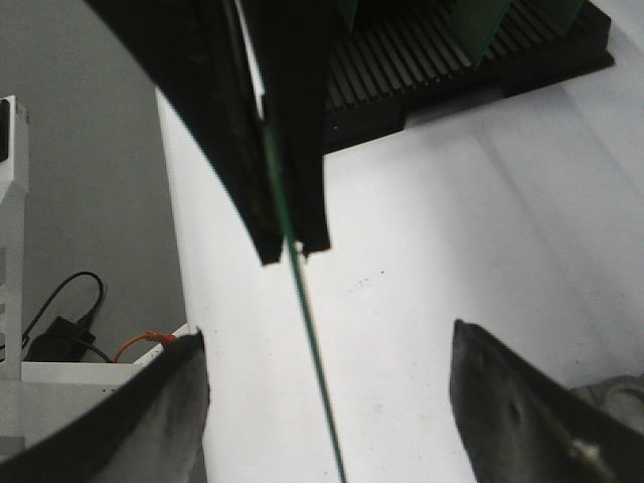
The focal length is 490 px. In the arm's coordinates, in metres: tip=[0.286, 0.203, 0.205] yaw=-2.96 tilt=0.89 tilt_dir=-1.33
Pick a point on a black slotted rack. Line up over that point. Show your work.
Black slotted rack: at (400, 62)
Where the gripper would land: (361, 458)
Error right in the image ≈ 0.049 m
Error up in the image ≈ 0.281 m
Image right, in the arm's axes = (cos(yaw), sin(yaw)) = (cos(-2.96), sin(-2.96)) = (-0.984, -0.181)
Image up, in the arm's axes = (-sin(yaw), cos(yaw)) = (0.181, -0.984)
Move = error right · image right + error up · image up = 0.049 · (-0.984, -0.181) + 0.281 · (0.181, -0.984) = (0.003, -0.285) m
Target = tip + move = (0.286, 0.203) + (0.003, -0.285) = (0.289, -0.082) m
Length of the move = √(0.003² + (-0.285)²) = 0.285 m
Lined up to begin with (within 0.02 m)? 0.285 ≥ 0.02, so no
